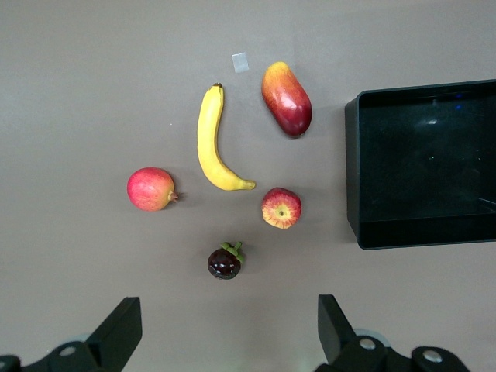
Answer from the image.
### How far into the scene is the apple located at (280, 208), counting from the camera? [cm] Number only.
50.0

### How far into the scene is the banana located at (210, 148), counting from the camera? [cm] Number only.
50.5

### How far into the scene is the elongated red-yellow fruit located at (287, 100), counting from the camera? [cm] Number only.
46.5

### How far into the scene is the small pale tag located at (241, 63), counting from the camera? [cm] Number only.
50.7

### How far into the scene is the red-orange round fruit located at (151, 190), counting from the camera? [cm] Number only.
49.7

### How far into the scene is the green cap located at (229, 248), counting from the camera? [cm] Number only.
55.7

